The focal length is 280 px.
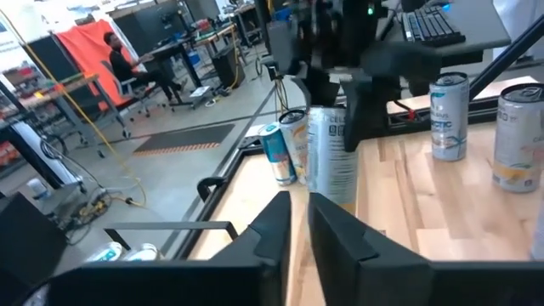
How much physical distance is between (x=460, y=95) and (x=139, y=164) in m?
3.241

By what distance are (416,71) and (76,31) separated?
5.352m

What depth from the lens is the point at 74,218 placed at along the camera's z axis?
8.366 ft

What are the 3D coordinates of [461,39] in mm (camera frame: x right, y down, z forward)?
(540, -334, 784)

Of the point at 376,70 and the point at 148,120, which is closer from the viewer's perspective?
the point at 376,70

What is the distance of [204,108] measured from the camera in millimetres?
4068

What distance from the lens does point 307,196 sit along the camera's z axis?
56.3 centimetres

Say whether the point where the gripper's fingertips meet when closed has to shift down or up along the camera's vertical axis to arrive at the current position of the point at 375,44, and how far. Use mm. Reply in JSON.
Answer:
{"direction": "up", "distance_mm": 112}

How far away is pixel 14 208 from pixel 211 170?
4.609 ft

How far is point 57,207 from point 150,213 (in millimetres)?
1146

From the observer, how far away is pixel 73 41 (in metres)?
4.138

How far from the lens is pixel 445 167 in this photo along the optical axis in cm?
50.8

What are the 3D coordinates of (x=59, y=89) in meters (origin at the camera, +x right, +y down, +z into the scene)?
(-2.633, -0.805, 3.331)

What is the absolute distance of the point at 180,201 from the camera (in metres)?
2.256

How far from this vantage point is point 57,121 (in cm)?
392.6

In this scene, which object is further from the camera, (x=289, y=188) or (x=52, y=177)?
(x=52, y=177)

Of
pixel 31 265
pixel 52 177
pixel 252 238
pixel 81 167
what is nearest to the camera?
pixel 252 238

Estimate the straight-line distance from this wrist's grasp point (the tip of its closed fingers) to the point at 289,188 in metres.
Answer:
0.497

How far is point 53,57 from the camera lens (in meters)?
3.989

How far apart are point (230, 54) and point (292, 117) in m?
4.136

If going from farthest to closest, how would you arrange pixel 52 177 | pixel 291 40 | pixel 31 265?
pixel 52 177 > pixel 31 265 > pixel 291 40

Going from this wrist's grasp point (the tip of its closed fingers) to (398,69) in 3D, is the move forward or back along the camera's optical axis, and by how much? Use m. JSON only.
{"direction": "forward", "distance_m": 0.098}

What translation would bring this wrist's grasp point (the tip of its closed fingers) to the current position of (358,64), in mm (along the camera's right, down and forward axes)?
(72, -108, 159)

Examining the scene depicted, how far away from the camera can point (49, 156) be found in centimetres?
279.2

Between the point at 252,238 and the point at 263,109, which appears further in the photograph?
the point at 263,109

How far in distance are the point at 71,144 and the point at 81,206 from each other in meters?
2.126

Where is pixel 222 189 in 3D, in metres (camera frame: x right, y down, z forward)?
(-0.126, 0.083, 0.666)
